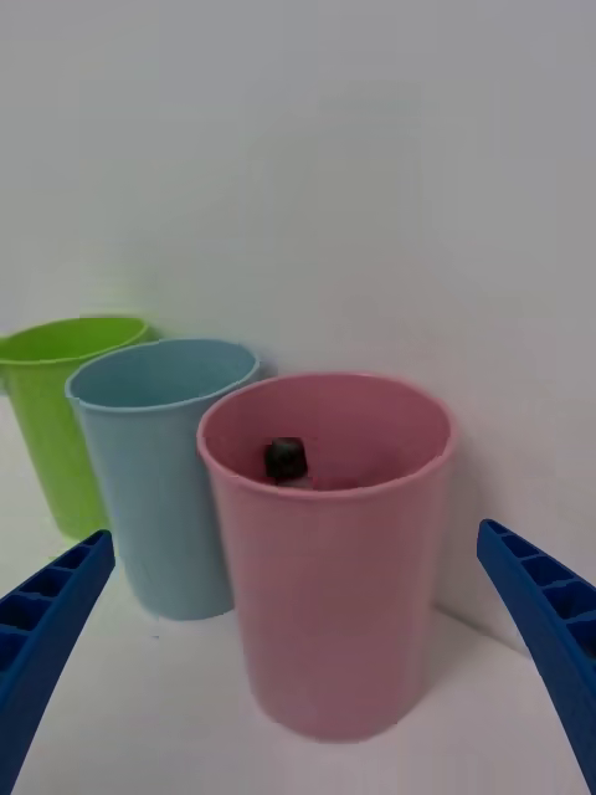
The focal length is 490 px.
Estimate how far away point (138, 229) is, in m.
0.527
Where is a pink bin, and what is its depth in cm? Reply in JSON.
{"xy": [335, 596], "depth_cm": 28.5}
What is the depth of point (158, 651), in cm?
42.1
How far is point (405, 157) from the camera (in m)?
0.325
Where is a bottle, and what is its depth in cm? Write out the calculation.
Location: (284, 460)
Edges: (265, 463), (304, 457)
Span in the image = sqrt((304 - 265)^2 + (463 - 457)^2) = 39 px
True span ≈ 3.3 cm
Distance from the camera = focal length * true span / span in the image = 490 * 3.3 / 39 = 41.5 cm
